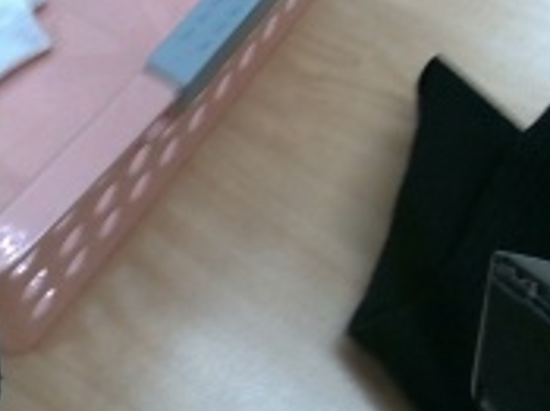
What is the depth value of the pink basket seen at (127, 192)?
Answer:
The pink basket seen at (127, 192) appears at a camera distance of 19.2cm.
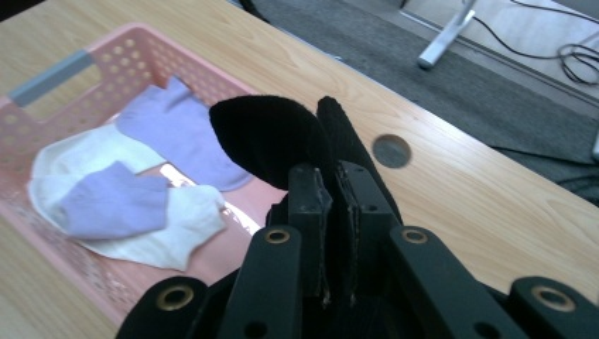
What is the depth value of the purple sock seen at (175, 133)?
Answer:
The purple sock seen at (175, 133) appears at a camera distance of 35.7cm.
